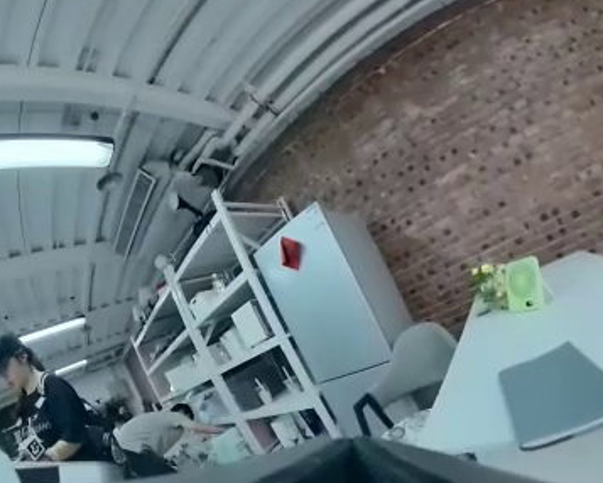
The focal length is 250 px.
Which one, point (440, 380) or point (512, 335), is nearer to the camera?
point (512, 335)

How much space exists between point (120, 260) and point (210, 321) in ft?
7.190

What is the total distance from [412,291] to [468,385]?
4.075 ft

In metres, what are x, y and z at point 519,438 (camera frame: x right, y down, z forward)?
(0.275, 0.239, 0.186)

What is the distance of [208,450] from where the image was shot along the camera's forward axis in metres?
1.780

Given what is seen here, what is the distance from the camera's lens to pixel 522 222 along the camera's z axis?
1.161 m

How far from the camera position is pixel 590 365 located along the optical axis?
0.694ft

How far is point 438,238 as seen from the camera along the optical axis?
1.477 m

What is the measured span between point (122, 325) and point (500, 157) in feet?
21.409

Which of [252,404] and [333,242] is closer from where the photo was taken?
[333,242]

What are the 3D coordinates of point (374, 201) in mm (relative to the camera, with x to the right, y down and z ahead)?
(489, -286, 1750)

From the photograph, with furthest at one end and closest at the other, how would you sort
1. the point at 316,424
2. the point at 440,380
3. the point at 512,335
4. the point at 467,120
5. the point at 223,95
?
the point at 223,95 → the point at 316,424 → the point at 467,120 → the point at 440,380 → the point at 512,335

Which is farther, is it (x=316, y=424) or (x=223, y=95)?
(x=223, y=95)

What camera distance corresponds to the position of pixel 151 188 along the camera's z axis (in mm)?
2197

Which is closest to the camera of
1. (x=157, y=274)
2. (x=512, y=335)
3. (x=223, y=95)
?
(x=512, y=335)

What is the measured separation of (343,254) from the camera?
1211 mm

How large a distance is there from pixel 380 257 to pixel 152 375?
349.9cm

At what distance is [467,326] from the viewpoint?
0.770 meters

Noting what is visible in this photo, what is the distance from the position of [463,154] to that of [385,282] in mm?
931

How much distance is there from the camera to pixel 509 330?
0.534 m

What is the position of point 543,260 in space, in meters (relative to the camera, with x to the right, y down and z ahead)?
(1.352, 0.028, 1.074)

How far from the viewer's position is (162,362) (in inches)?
113.99

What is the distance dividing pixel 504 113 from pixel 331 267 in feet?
4.529
